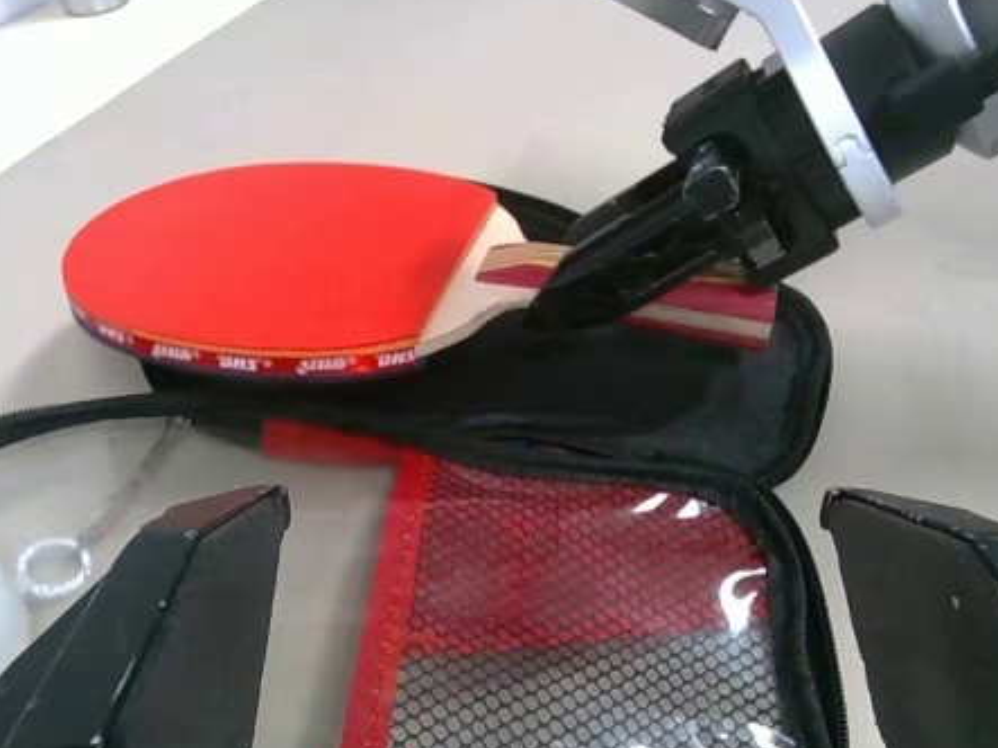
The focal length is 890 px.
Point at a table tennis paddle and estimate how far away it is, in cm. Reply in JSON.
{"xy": [287, 264], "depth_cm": 32.2}
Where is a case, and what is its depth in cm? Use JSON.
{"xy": [758, 379], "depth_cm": 31.4}
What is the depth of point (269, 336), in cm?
28.4
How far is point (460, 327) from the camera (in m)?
0.286
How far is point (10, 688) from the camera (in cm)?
6.3
